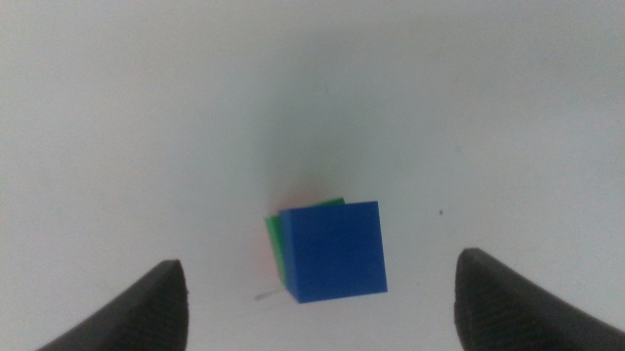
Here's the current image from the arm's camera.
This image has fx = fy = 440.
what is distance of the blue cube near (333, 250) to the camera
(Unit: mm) 252 mm
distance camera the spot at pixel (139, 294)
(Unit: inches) 3.7 in
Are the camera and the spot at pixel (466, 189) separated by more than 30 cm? yes
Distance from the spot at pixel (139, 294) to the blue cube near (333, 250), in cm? 16.5 cm
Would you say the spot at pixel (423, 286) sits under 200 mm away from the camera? no
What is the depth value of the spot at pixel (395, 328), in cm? 37.9 cm
